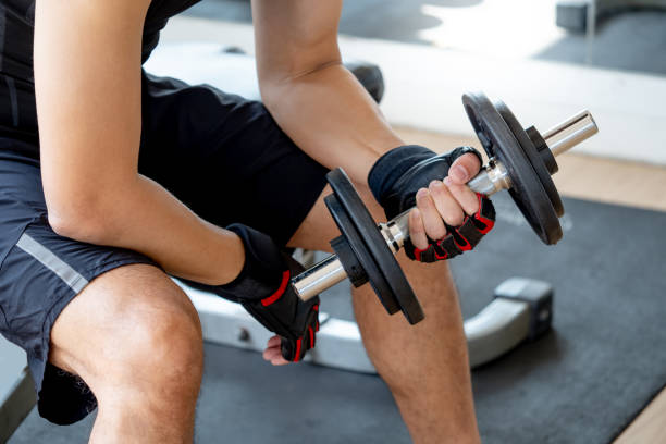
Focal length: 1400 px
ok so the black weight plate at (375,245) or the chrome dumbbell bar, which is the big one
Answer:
The chrome dumbbell bar.
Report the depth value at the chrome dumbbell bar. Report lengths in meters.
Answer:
1.53 m.
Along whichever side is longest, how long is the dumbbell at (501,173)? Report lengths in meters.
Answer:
0.36 m.
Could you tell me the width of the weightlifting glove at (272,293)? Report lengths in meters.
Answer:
0.08 m.
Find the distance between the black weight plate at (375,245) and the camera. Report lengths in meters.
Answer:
1.43 m.
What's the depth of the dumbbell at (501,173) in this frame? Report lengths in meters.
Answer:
1.50 m.
